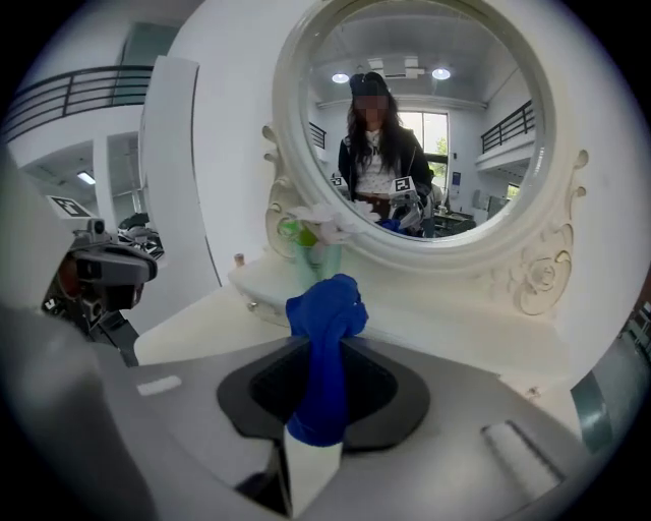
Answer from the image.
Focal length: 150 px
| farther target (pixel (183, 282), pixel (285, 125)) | Pixel (183, 282) |
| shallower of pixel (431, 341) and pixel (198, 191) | Pixel (431, 341) |
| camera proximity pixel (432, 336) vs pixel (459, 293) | Pixel (432, 336) |
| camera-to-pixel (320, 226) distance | 21.7 centimetres |
